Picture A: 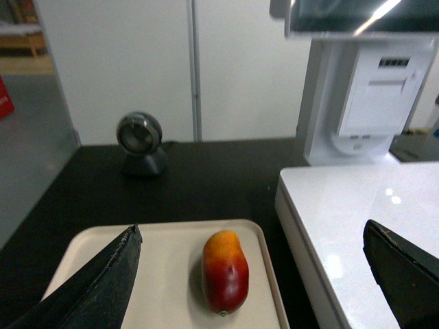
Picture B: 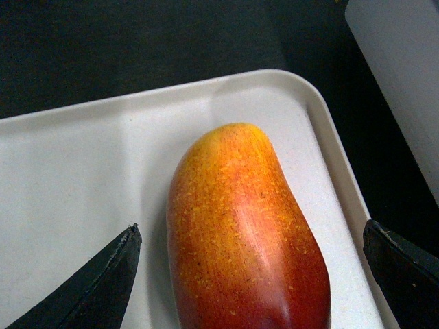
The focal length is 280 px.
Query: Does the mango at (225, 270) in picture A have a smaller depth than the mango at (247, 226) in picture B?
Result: no
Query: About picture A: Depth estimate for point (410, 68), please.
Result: 43.4 cm
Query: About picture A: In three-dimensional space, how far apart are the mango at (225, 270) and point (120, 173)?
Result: 37.1 cm
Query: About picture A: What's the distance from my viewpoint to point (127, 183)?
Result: 56.9 cm
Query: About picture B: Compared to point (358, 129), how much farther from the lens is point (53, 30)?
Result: 4.5 cm
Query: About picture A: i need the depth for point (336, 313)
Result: 26.9 cm
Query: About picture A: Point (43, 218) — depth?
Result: 48.3 cm
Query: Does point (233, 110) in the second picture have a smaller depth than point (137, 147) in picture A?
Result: yes
